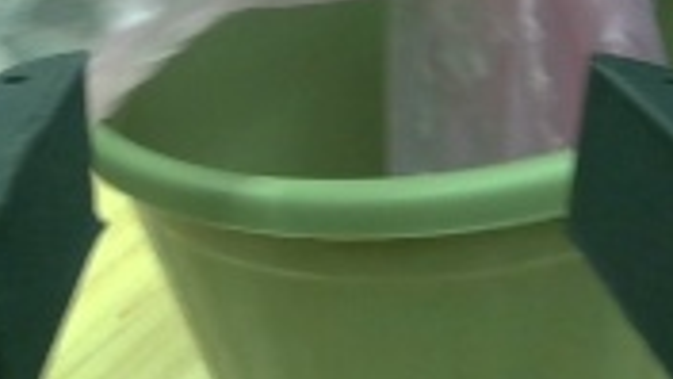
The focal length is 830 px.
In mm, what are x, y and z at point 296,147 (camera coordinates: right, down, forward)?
(-18, -19, 362)

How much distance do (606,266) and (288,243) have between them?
0.098 meters

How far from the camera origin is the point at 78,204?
0.094m

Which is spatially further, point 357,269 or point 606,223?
point 357,269

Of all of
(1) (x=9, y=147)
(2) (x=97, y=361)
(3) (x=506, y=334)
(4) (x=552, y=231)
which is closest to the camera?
(1) (x=9, y=147)

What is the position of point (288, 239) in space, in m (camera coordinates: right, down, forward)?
(-0.011, 0.011, 0.188)

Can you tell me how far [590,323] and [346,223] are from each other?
0.073m

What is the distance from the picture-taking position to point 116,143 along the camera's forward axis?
197 mm

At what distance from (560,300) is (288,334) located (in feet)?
0.218

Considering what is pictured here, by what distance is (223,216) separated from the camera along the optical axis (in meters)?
0.178

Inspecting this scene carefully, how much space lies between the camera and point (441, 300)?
0.635ft

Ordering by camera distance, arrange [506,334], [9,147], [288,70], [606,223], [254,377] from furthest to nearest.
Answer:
[288,70]
[254,377]
[506,334]
[606,223]
[9,147]

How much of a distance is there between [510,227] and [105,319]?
0.314 metres

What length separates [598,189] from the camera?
101mm

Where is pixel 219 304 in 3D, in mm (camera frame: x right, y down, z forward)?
(-31, 30, 223)

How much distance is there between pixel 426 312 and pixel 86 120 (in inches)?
4.62

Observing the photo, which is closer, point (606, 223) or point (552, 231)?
point (606, 223)

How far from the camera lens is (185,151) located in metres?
0.313

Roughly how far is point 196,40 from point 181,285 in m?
0.120

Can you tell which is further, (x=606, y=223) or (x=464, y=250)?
(x=464, y=250)

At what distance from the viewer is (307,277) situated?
0.642ft

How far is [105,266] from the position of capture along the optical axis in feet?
1.574

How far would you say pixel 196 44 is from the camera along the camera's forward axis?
0.320 m
